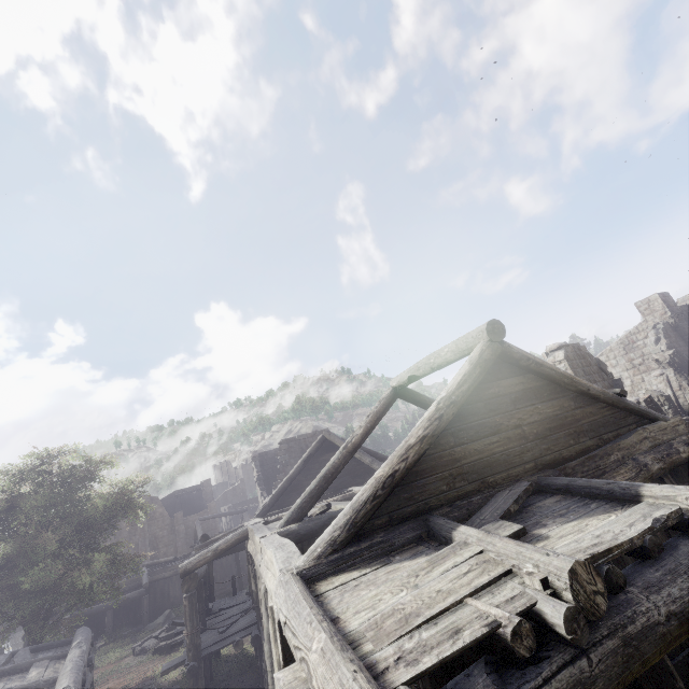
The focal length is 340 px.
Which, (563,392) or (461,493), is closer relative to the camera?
(461,493)

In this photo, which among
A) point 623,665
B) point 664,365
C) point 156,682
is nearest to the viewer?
point 623,665

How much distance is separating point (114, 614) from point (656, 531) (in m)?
36.4

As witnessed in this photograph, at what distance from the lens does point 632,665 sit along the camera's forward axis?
2.81 meters

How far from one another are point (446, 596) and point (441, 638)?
51 centimetres

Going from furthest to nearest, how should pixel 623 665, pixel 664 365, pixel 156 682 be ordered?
pixel 664 365
pixel 156 682
pixel 623 665

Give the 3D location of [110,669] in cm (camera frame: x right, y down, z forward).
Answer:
(-1277, 1770, 1878)

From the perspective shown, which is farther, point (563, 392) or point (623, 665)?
point (563, 392)

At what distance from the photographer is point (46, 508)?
16.4m

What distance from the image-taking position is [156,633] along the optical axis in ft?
69.9

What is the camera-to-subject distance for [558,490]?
5469mm

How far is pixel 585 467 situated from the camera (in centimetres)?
636

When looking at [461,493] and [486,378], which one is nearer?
[461,493]

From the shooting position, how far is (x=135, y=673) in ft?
58.1

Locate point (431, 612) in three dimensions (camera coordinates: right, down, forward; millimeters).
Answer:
(799, 2466, 3176)

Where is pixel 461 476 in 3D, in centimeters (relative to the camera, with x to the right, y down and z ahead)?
(191, 216, 564)

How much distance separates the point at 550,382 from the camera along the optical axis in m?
6.91

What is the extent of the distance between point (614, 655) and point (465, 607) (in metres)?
1.14

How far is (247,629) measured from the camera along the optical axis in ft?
38.4

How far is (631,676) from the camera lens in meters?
2.82

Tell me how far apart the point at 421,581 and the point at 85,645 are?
1365 centimetres

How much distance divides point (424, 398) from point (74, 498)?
62.4 ft

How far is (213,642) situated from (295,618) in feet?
37.2
